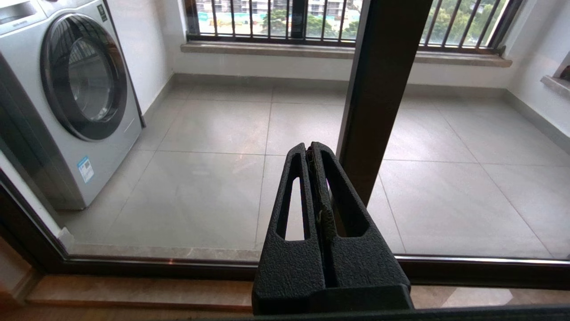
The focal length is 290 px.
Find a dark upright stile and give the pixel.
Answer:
[378,88]

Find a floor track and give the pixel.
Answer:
(133, 263)

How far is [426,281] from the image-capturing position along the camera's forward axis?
3.538 ft

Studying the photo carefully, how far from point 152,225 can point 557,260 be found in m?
1.66

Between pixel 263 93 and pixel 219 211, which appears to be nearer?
pixel 219 211

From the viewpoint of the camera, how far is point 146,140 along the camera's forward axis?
5.358 ft

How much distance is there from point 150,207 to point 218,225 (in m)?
0.32

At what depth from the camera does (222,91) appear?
2041mm

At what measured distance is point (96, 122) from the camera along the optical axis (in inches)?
47.34

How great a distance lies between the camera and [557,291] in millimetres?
1108

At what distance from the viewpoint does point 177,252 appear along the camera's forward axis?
43.33 inches

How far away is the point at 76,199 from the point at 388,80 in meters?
1.29

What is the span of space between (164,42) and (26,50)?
1.22 m

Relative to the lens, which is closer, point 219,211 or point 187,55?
point 219,211

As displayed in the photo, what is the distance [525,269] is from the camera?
1.12m

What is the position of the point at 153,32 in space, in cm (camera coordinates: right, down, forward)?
(-82.2, -81.8, 184.8)

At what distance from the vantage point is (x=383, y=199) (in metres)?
1.37

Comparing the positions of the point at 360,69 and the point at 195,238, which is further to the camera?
the point at 195,238

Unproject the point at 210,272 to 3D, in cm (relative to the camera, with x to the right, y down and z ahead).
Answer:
(-25.5, 39.7, 102.9)
